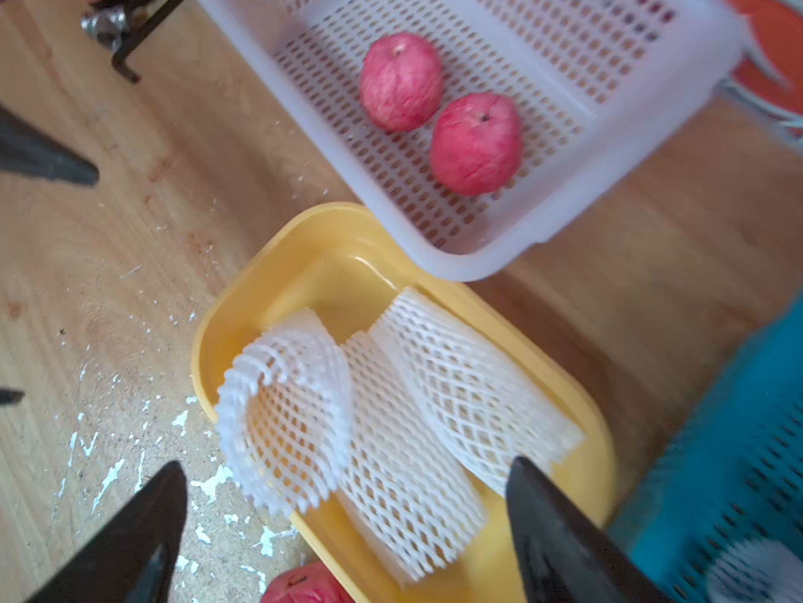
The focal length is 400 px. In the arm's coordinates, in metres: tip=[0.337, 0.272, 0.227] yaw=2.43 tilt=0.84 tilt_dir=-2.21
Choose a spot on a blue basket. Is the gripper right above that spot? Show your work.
Blue basket: pixel (796, 461)
Spot straight below the gripper: (369, 444)
Error right in the picture ≈ 0.283 m
Error up in the picture ≈ -0.008 m
Picture right, in the arm's axes = (cos(yaw), sin(yaw)) = (cos(2.43), sin(2.43)) = (-0.757, 0.653)
Picture up, in the arm's axes = (-sin(yaw), cos(yaw)) = (-0.653, -0.757)
Move = error right * picture right + error up * picture up = 0.283 * (-0.757, 0.653) + (-0.008) * (-0.653, -0.757) = (-0.209, 0.191) m
Target = tip + move = (0.337, 0.272) + (-0.209, 0.191) = (0.128, 0.463) m
Length of the move = sqrt((-0.209)^2 + 0.191^2) = 0.283 m
Lined up (within 0.02 m)? 0.283 >= 0.02, so no
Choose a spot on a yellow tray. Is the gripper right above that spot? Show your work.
Yellow tray: pixel (331, 264)
Spot straight below the gripper: (369, 444)
Error right in the picture ≈ -0.032 m
Error up in the picture ≈ 0.126 m
Picture right, in the arm's axes = (cos(yaw), sin(yaw)) = (cos(2.43), sin(2.43)) = (-0.757, 0.653)
Picture up, in the arm's axes = (-sin(yaw), cos(yaw)) = (-0.653, -0.757)
Move = error right * picture right + error up * picture up = -0.032 * (-0.757, 0.653) + 0.126 * (-0.653, -0.757) = (-0.058, -0.116) m
Target = tip + move = (0.337, 0.272) + (-0.058, -0.116) = (0.279, 0.156) m
Length of the move = sqrt((-0.058)^2 + (-0.116)^2) = 0.130 m
Lined up (within 0.02 m)? 0.130 >= 0.02, so no
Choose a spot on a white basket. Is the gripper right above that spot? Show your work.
White basket: pixel (556, 15)
Spot straight below the gripper: (369, 444)
Error right in the picture ≈ 0.174 m
Error up in the picture ≈ 0.336 m
Picture right, in the arm's axes = (cos(yaw), sin(yaw)) = (cos(2.43), sin(2.43)) = (-0.757, 0.653)
Picture up, in the arm's axes = (-sin(yaw), cos(yaw)) = (-0.653, -0.757)
Move = error right * picture right + error up * picture up = 0.174 * (-0.757, 0.653) + 0.336 * (-0.653, -0.757) = (-0.351, -0.141) m
Target = tip + move = (0.337, 0.272) + (-0.351, -0.141) = (-0.014, 0.131) m
Length of the move = sqrt((-0.351)^2 + (-0.141)^2) = 0.378 m
Lined up (within 0.02 m)? 0.378 >= 0.02, so no
